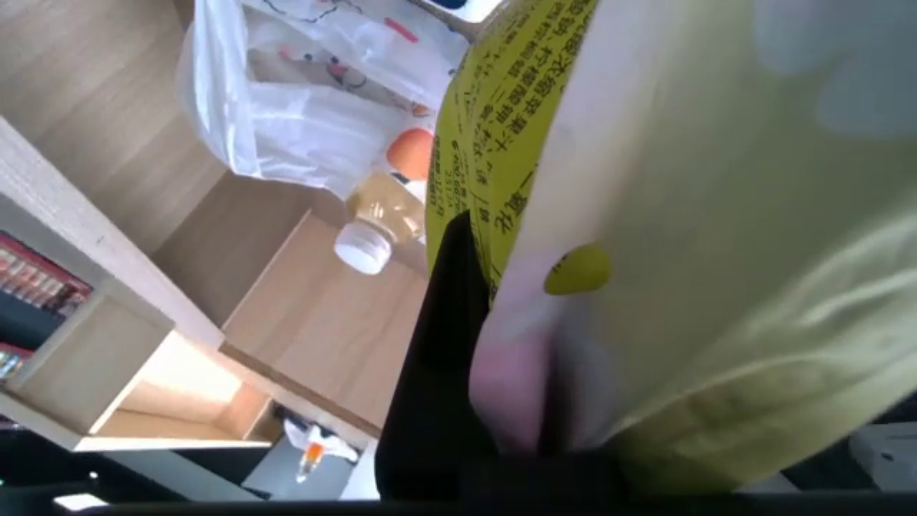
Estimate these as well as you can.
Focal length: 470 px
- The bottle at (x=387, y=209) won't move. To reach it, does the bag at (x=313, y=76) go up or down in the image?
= down
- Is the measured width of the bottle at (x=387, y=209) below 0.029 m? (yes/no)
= No.
